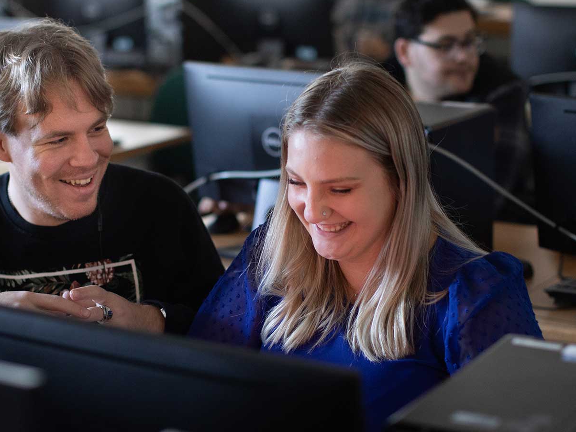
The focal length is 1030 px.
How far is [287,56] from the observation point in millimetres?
4149

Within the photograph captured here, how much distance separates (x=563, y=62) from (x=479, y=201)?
129cm

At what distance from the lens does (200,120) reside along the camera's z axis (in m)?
2.22

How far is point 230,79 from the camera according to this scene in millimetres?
2126

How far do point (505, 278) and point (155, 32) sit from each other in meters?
3.35

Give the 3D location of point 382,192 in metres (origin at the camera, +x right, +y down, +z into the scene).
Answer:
(0.13, -0.03, 1.37)

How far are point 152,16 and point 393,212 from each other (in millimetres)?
3198

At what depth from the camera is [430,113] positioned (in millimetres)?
1911

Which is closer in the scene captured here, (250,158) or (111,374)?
(111,374)

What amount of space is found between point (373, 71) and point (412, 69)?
163 cm

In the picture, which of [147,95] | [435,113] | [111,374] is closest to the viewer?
[111,374]

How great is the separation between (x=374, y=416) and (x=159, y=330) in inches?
15.6

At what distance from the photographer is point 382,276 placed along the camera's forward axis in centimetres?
139

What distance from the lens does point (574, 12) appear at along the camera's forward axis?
303 cm

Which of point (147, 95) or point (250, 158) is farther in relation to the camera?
point (147, 95)

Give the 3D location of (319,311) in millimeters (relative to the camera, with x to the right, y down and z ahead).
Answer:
(43, 131, 1423)

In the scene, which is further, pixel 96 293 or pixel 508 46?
pixel 508 46

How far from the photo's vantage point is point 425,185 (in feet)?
4.56

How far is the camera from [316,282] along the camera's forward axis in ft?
4.75

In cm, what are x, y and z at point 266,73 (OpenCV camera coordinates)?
(-4, -29, 207)

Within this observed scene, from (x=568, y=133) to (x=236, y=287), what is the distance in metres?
0.70

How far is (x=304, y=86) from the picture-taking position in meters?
2.00

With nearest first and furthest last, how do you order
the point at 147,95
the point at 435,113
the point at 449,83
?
the point at 435,113, the point at 449,83, the point at 147,95
